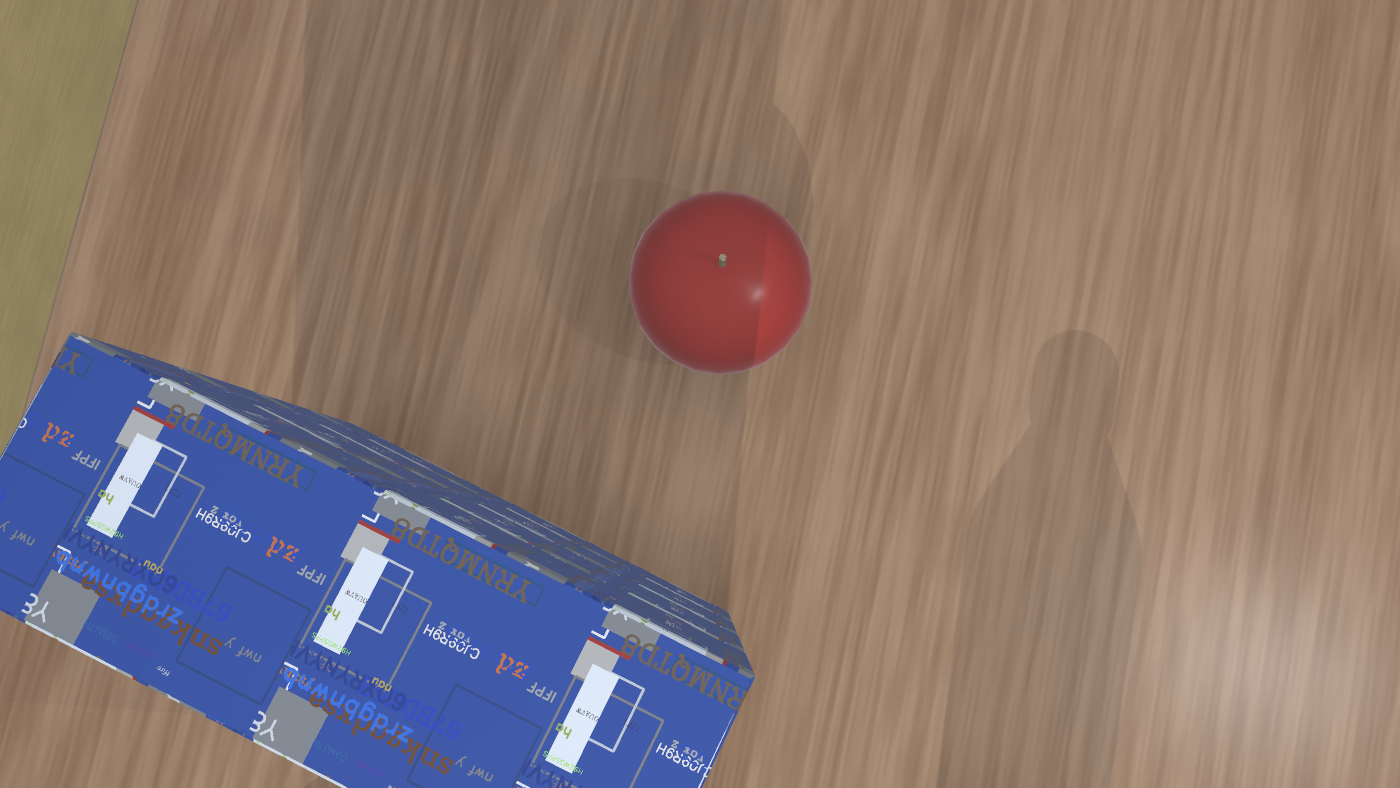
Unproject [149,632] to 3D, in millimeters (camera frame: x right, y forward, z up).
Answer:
(-114, 250, -49)

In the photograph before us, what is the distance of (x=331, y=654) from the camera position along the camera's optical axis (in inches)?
9.82

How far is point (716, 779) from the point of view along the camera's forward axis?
460mm

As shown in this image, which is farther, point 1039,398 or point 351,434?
point 1039,398

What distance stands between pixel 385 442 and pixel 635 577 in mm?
124

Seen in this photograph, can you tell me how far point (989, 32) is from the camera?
495mm

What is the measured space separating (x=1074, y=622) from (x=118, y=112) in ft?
1.420

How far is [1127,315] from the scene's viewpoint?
481 mm

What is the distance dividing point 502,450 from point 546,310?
0.058 meters

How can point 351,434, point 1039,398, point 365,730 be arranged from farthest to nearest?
1. point 1039,398
2. point 351,434
3. point 365,730

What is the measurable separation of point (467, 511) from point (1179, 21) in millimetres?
367

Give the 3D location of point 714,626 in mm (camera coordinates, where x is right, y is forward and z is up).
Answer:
(4, 341, -66)

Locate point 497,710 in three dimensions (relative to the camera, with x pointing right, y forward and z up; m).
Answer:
(-0.042, 0.248, -0.065)

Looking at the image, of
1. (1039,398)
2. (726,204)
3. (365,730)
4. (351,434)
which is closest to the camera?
(365,730)

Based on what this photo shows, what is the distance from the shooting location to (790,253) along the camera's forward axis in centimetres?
42.9

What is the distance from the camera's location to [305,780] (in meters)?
0.459

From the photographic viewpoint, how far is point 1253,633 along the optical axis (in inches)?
18.38

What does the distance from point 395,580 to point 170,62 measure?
0.335 meters

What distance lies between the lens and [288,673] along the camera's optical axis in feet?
0.817

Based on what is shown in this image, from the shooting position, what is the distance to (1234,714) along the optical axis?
1.520 ft

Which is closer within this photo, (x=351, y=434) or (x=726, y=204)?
(x=351, y=434)

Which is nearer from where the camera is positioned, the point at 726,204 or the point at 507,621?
the point at 507,621

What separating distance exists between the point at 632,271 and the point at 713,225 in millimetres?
37
